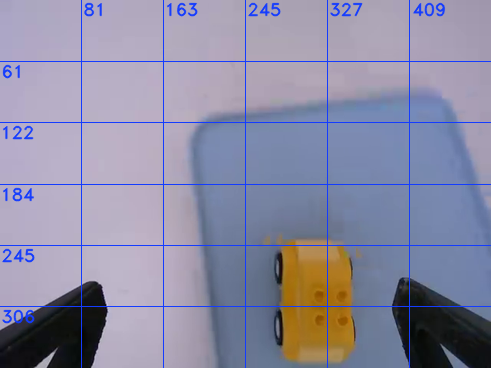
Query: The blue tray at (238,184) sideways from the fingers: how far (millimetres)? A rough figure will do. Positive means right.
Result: -9
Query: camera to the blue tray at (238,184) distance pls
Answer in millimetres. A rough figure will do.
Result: 284
